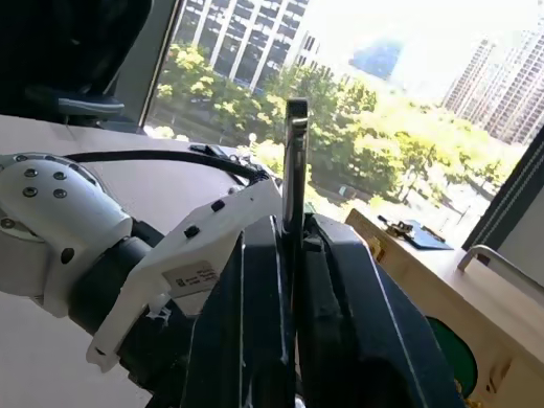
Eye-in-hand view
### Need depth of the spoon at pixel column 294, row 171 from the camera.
around 7.6 centimetres

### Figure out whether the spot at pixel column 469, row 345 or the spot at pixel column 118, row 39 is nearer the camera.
the spot at pixel column 469, row 345

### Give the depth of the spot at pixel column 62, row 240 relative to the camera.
around 18.0 centimetres

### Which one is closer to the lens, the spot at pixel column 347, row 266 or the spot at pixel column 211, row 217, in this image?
the spot at pixel column 347, row 266

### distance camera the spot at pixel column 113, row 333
around 17.0 centimetres

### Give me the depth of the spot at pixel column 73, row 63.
around 83.0 centimetres

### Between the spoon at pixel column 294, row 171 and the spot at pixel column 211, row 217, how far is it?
around 10.1 centimetres

